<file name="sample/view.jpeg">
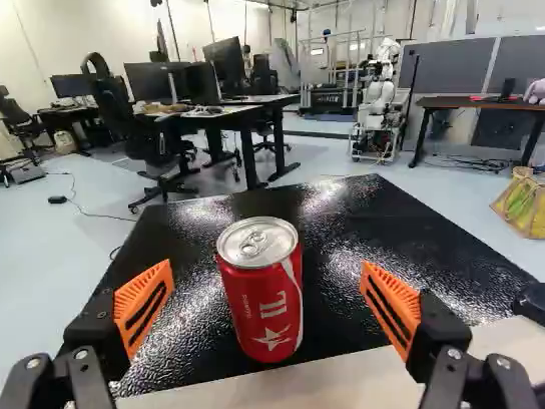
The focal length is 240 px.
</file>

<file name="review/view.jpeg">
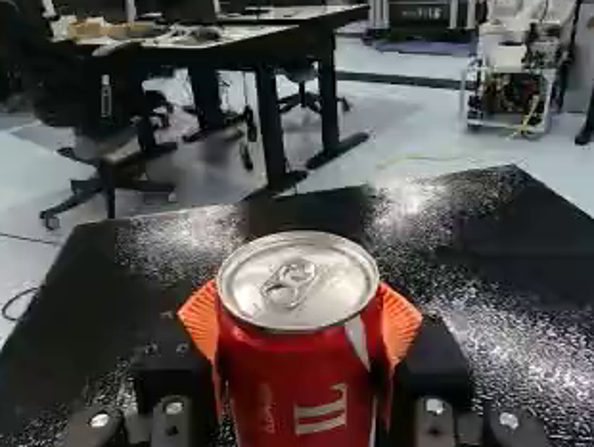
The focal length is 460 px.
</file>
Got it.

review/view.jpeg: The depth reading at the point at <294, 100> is 11 feet.
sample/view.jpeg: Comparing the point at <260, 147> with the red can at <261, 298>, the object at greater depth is the point at <260, 147>.
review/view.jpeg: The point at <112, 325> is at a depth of 1 foot.
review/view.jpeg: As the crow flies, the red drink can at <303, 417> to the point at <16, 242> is 8 feet.
